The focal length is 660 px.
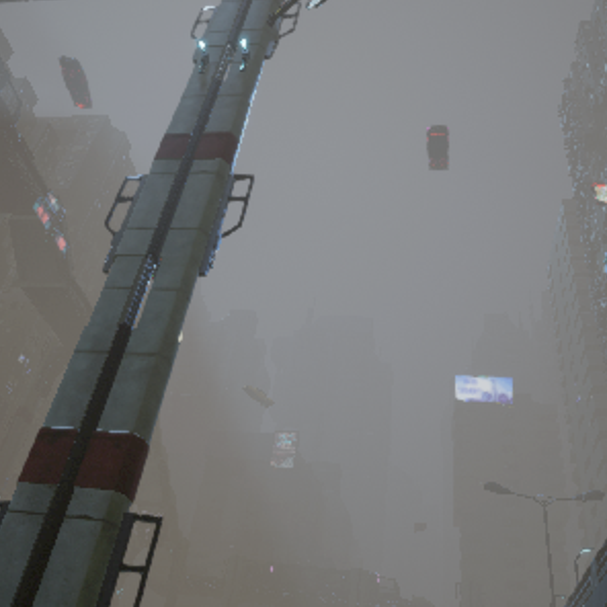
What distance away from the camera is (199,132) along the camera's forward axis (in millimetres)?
17935

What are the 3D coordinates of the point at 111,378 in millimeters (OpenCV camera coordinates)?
(-3915, 1463, 13432)

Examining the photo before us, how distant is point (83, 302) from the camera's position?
6208 cm

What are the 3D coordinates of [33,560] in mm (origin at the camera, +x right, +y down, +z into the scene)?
(-4539, 4265, 11264)

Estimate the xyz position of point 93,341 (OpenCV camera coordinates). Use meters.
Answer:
(-4.52, 0.75, 14.09)

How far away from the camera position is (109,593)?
36.8 ft

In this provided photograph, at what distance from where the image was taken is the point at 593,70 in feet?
248

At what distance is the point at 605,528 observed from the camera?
7520 centimetres

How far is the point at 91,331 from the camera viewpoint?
14.3 m

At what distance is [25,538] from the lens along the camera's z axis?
11668 millimetres

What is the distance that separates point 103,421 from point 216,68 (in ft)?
39.7

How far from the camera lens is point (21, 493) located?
12.2 metres

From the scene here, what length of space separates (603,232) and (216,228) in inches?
2281

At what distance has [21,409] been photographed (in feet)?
209

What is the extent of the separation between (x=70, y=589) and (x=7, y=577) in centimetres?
120
